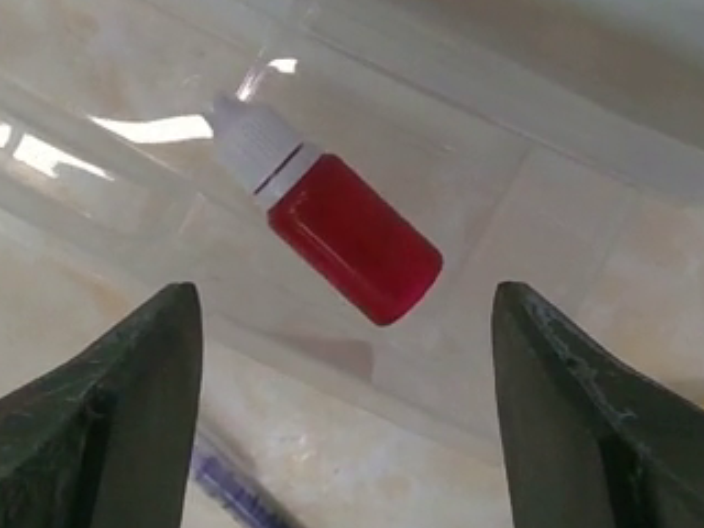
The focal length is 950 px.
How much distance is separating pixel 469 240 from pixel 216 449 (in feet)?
0.324

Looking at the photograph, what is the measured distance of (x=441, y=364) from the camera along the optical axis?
0.971 feet

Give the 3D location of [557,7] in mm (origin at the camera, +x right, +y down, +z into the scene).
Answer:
(14, -17, 63)

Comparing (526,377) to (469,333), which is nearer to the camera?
(526,377)

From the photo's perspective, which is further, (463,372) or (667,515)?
(463,372)

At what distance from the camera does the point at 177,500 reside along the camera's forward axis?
0.123 m

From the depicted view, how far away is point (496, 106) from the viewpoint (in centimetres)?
28.5

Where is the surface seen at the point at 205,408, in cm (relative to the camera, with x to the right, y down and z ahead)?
(-4.4, 4.3, 29.2)

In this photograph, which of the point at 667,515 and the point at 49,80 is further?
the point at 49,80

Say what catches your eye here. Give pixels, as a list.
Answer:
- white cap (260, 148)

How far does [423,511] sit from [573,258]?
0.091 metres

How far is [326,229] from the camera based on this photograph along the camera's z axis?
0.191 metres

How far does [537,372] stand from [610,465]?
28 millimetres

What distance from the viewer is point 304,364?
292 millimetres

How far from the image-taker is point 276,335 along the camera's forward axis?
0.290m

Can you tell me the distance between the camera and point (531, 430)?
0.377 ft

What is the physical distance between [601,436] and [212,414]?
8.54 inches

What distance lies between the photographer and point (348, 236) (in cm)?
19.2
